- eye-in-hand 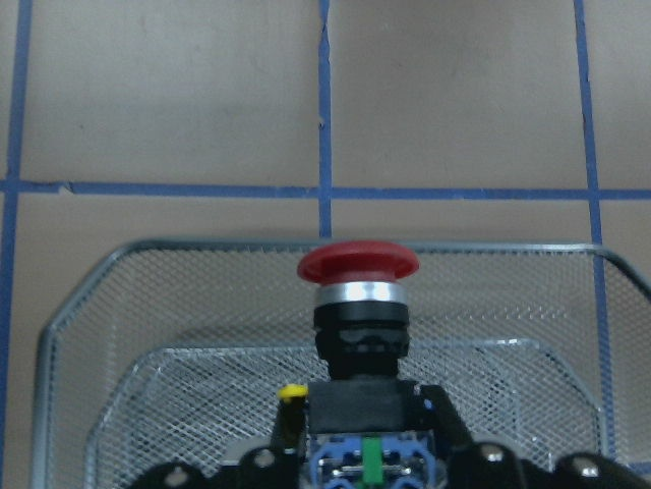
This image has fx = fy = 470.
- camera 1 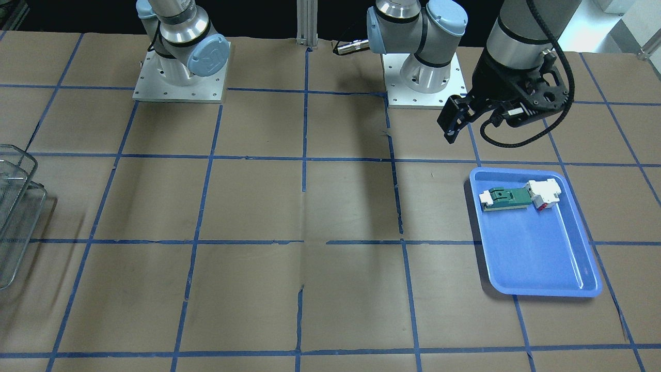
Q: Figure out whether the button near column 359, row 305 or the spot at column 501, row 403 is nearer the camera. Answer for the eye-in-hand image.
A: The button near column 359, row 305 is nearer.
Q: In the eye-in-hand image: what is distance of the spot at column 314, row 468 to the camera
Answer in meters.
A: It's roughly 0.13 meters from the lens.
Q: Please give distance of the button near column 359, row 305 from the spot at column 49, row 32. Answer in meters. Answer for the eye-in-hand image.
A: About 0.37 meters, straight-line.
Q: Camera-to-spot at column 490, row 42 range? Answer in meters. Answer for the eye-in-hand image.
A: It's 0.42 meters away.
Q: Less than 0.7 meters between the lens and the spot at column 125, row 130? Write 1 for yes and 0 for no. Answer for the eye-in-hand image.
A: 1
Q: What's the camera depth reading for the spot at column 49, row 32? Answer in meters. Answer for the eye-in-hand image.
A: 0.37 meters.
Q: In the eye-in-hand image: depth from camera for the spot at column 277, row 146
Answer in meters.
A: Estimated at 0.38 meters.
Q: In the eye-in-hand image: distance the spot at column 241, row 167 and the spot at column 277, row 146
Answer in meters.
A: Close to 0.03 meters.
